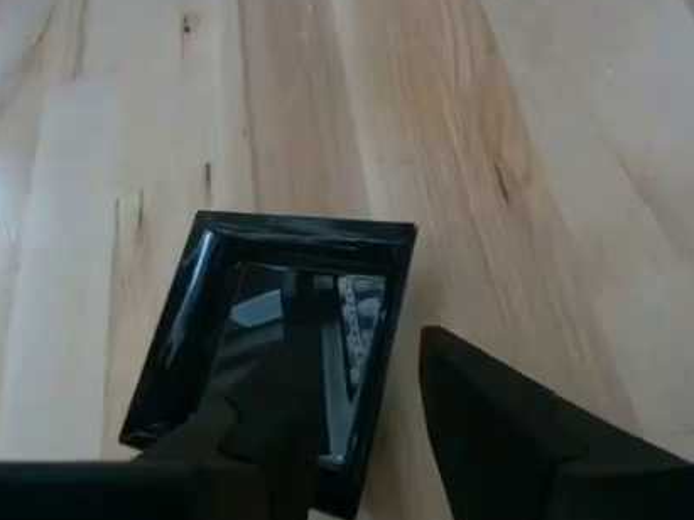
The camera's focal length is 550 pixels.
Tell me how far into the scene the point at (54, 306) sits, measured from the camera. Measure in metres. approximately 0.178 metres
How far is the point at (380, 367) from where the picture was taken in metres? approximately 0.117 metres
Estimate depth: the table at (590, 154). Measure in metres. Write 'None' for anything that's not in the picture. approximately 0.131 metres
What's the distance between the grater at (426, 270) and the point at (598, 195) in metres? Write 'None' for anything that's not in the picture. None
